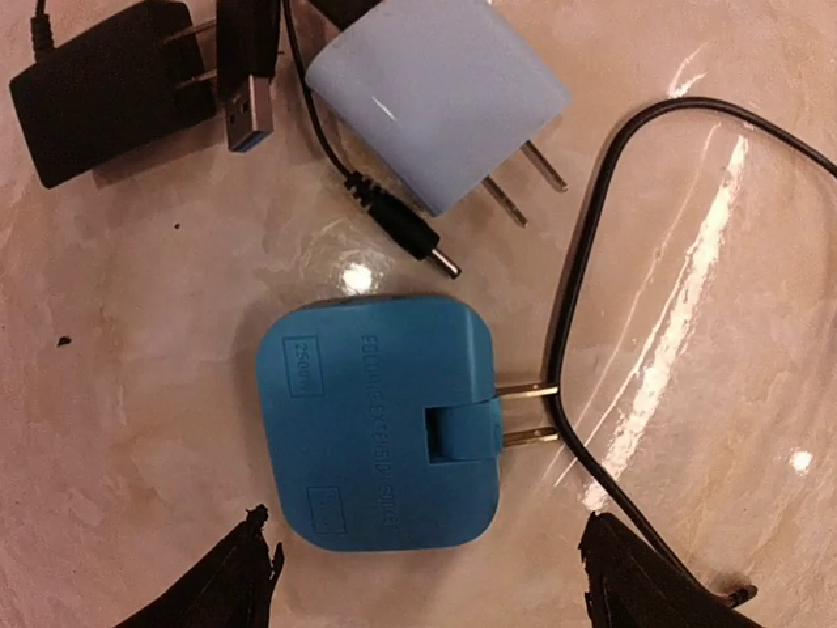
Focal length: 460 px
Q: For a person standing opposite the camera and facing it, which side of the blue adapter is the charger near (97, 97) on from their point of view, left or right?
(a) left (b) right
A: b
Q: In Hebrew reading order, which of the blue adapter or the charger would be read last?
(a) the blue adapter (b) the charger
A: b
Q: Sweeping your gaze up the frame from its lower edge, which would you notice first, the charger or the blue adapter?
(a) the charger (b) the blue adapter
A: b
